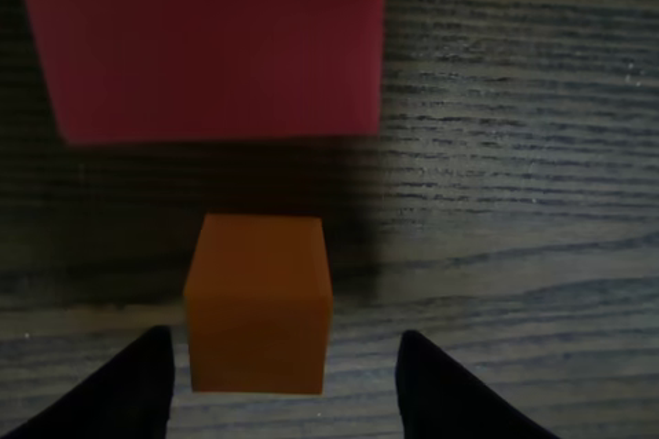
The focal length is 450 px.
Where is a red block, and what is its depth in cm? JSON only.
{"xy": [207, 40], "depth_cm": 5.1}
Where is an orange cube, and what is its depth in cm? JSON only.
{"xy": [257, 304], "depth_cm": 7.5}
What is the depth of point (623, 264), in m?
0.104
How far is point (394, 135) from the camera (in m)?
0.090
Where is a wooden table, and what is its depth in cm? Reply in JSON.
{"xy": [564, 150], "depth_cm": 9.2}
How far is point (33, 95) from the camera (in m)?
0.086
